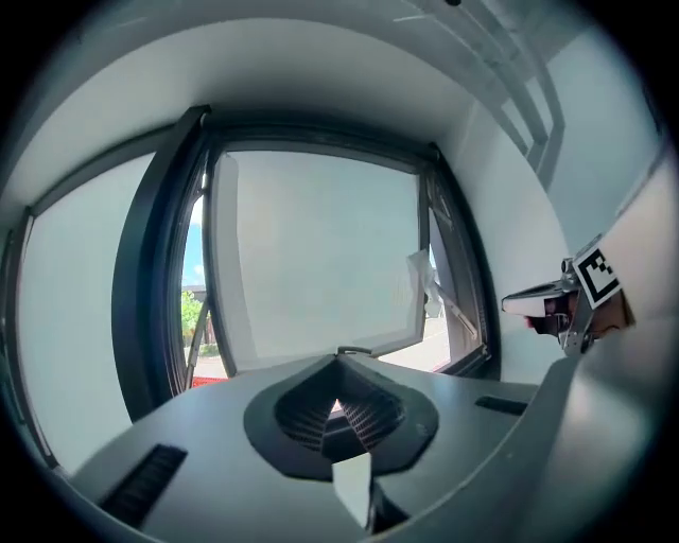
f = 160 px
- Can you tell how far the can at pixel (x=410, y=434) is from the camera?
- I don't see a can.
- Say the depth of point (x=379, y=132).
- 43.1cm
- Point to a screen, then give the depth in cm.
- (x=318, y=256), 51.9cm
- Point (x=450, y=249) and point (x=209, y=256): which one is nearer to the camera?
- point (x=209, y=256)
